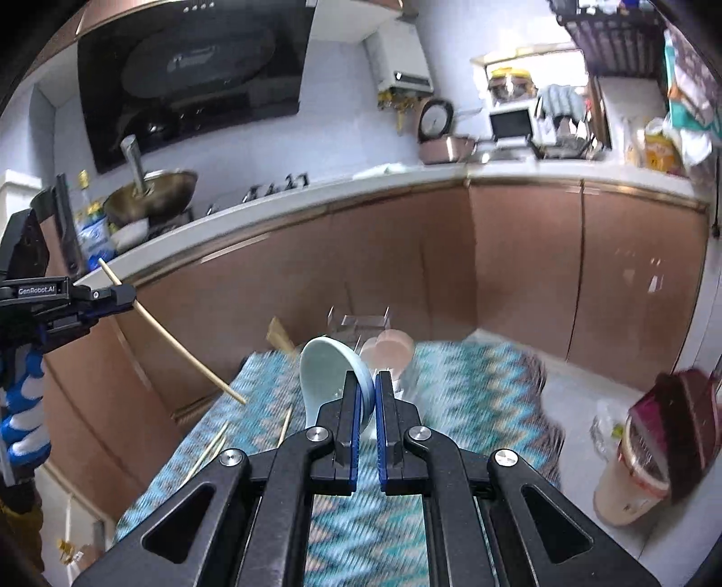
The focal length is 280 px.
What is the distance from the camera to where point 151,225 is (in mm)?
584

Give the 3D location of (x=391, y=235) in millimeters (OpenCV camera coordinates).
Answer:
(71, -212, 794)

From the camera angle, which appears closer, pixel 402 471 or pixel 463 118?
pixel 402 471

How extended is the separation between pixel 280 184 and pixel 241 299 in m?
0.725

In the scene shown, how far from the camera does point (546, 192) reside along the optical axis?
2.307 ft

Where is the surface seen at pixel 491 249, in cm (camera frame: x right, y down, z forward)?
(47.9, -22.6, 99.0)

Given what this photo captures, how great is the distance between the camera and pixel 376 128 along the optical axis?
4.153 feet

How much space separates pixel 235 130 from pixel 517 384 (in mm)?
1276

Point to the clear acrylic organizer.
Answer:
[361, 323]

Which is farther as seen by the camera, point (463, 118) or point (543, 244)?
point (463, 118)

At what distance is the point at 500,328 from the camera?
1099 mm

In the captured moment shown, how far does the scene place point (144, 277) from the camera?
0.435m

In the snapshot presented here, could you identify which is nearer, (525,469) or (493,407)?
(525,469)

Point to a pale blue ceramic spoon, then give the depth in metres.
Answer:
(332,375), 0.129 metres

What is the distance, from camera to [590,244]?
64.7cm

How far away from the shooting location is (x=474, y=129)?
49.96 inches

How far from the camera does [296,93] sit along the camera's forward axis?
0.891 metres

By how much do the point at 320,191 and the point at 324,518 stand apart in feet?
2.114

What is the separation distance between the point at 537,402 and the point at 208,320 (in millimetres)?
651
